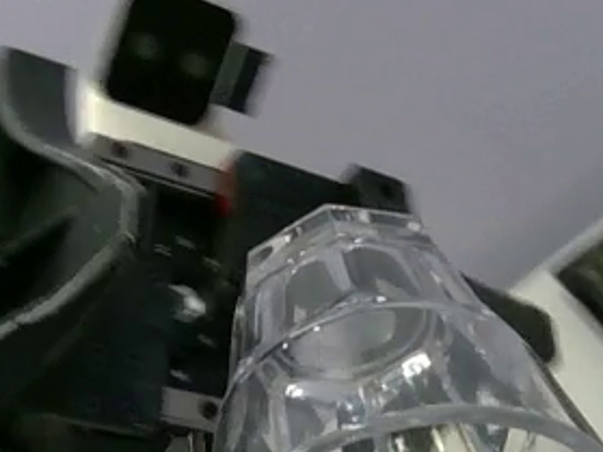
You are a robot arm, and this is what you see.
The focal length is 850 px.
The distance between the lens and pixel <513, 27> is 74 centimetres.
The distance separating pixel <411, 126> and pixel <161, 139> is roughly 48 centimetres.
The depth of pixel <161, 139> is 29 centimetres.
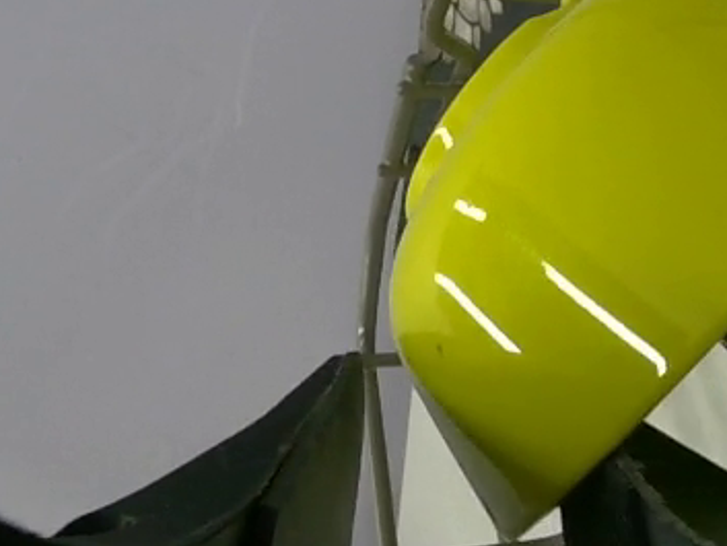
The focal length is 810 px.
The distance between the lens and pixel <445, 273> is 11 centimetres.
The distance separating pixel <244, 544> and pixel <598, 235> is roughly 5 centimetres.
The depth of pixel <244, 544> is 7 centimetres.
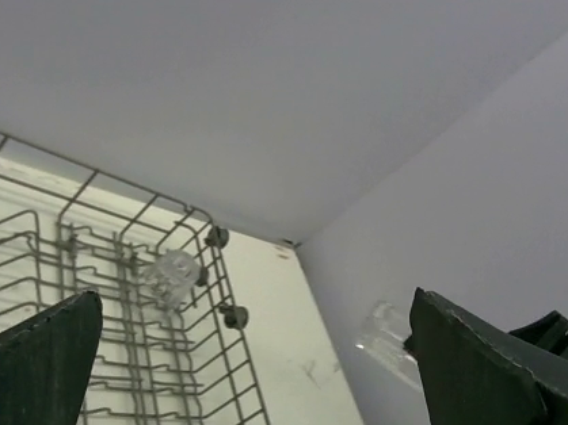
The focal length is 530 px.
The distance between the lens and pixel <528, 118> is 85 centimetres.
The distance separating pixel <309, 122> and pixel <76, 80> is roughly 34 centimetres.
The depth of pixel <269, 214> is 96 centimetres.
